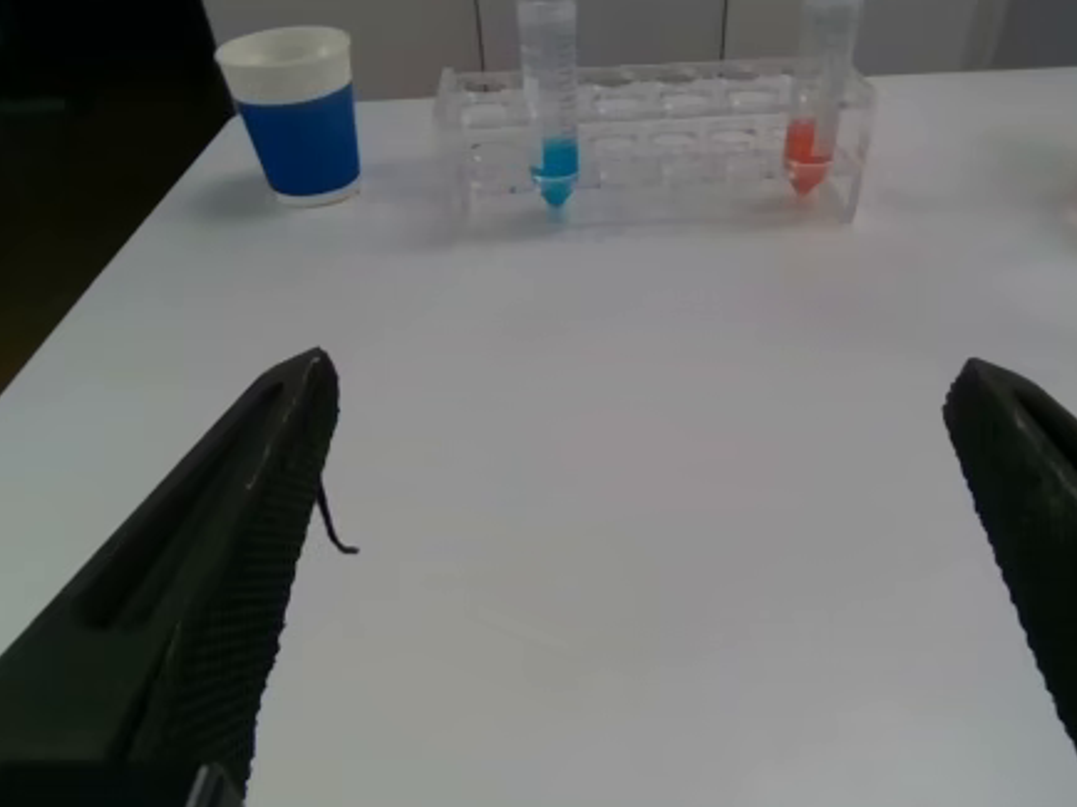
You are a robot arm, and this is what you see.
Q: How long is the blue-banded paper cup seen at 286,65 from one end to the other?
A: Roughly 4.1 in.
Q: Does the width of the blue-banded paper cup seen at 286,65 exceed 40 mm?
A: yep
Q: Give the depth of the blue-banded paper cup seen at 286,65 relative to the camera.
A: It's 17.5 in away.
